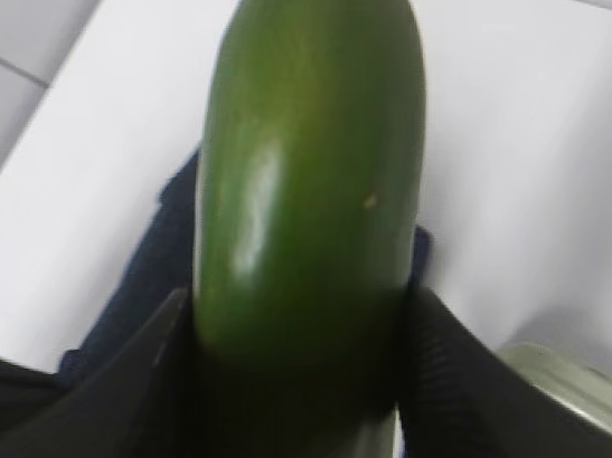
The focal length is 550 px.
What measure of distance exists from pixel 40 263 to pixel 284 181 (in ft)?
1.972

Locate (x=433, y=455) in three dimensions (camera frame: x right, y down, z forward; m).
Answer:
(0.020, 0.036, 0.090)

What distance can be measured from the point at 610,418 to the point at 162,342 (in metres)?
0.282

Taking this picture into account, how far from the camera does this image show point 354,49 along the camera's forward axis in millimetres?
85

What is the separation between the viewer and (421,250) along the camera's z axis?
411 mm

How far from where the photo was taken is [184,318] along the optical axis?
101 millimetres

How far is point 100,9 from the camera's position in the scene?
674 mm

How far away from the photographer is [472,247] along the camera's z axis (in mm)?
408

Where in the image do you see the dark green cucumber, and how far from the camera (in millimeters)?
(308, 183), 85 millimeters

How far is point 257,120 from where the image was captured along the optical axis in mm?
85

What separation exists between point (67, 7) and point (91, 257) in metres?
0.345

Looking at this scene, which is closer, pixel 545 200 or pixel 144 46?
pixel 545 200

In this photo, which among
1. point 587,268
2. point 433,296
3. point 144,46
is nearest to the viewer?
point 433,296

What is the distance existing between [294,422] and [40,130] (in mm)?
671

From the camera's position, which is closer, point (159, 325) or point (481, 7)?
point (159, 325)

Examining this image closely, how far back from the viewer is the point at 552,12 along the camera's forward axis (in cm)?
42.3

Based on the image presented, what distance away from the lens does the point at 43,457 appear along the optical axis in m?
0.064

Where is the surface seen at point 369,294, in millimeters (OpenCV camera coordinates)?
(11, 11, 94)
